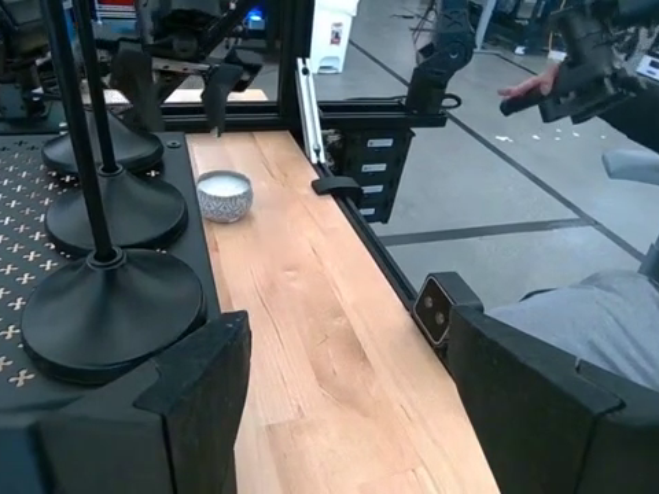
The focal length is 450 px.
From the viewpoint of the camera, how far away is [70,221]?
209 millimetres

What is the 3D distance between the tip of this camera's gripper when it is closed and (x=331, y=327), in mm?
272

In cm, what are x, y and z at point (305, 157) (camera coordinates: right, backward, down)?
(-3.4, -62.4, -12.6)

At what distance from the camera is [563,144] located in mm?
3322

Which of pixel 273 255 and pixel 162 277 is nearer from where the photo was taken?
pixel 162 277

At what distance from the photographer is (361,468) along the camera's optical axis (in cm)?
28.3

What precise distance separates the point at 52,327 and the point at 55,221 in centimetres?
7.4

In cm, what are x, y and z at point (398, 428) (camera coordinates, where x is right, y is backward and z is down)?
(4.8, -30.9, 12.7)

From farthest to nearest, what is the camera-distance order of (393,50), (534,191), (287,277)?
(393,50)
(534,191)
(287,277)

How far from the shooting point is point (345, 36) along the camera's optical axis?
11.510ft

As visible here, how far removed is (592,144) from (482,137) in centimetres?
90.4

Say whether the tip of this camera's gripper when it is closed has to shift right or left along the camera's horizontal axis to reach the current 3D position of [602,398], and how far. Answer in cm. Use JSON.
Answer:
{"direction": "right", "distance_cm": 3.3}

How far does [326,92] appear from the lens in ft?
10.38

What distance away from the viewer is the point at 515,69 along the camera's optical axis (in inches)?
193.66

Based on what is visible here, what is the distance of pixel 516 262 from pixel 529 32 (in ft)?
14.94

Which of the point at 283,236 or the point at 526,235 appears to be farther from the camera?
the point at 526,235

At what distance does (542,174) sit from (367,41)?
8.195 feet

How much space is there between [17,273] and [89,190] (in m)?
0.08

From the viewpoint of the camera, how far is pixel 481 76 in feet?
14.88

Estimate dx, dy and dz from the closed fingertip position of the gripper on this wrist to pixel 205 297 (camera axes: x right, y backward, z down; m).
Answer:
(-0.058, -0.075, 0.001)

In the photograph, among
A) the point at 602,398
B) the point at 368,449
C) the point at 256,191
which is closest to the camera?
the point at 602,398

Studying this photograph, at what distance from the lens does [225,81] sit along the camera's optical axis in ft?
1.53

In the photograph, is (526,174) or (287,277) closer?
(287,277)

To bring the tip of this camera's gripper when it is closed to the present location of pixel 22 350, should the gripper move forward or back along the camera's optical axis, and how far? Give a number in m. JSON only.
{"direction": "forward", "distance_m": 0.049}

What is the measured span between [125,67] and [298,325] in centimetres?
28.6

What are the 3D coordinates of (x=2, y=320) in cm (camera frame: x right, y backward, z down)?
(-12.9, -16.8, 2.9)

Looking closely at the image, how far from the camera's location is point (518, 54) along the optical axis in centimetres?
543.4
